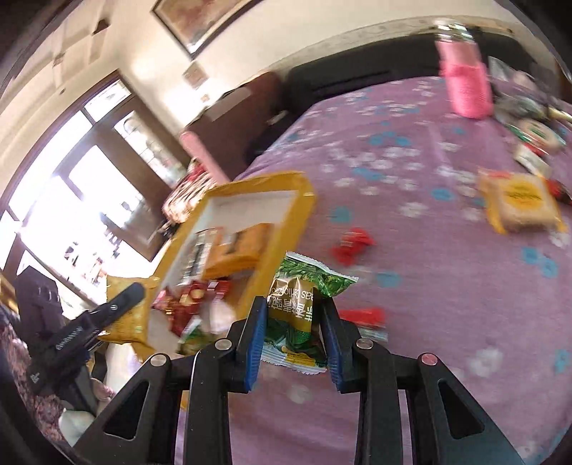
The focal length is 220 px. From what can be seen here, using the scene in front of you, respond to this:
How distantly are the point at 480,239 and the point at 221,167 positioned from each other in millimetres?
1403

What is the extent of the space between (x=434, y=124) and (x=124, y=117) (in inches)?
140.47

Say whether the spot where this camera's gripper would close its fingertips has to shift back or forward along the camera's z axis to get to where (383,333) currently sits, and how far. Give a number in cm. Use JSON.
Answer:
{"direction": "forward", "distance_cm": 2.8}

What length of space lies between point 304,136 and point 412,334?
0.462 metres

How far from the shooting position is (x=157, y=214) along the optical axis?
2.722 meters

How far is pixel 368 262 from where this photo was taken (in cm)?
20.5

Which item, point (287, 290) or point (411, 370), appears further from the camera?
point (287, 290)

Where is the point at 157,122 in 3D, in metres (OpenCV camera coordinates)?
(-2.014, -1.856, 2.456)

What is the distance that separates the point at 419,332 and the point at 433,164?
8.22 inches

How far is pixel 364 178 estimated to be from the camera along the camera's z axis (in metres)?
0.281

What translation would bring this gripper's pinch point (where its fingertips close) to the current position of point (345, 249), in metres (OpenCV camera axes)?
(0.052, -0.033, 0.086)

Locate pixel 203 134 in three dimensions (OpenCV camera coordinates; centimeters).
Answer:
(-53.6, -67.5, 113.0)

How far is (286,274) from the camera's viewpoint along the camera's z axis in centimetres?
12.0

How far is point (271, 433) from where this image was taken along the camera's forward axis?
138 millimetres

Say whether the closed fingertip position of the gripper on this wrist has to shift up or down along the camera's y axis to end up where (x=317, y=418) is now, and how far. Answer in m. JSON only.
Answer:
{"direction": "down", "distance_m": 0.101}

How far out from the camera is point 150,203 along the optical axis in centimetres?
261.9

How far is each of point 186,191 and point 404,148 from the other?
2297 mm

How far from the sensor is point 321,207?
28.8 centimetres

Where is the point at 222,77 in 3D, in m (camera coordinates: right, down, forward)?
(-0.711, -1.727, 1.683)

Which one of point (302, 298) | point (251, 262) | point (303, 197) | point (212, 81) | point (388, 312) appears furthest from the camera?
point (212, 81)

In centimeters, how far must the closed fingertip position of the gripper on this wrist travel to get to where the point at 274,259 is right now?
10.2

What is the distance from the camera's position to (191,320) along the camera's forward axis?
252 millimetres

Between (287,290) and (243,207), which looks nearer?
(287,290)

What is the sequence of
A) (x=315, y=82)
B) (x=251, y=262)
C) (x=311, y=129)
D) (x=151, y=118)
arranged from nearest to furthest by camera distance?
(x=251, y=262) → (x=311, y=129) → (x=315, y=82) → (x=151, y=118)

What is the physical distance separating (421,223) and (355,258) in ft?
0.262

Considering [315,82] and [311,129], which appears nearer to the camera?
[311,129]

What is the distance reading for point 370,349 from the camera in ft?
0.243
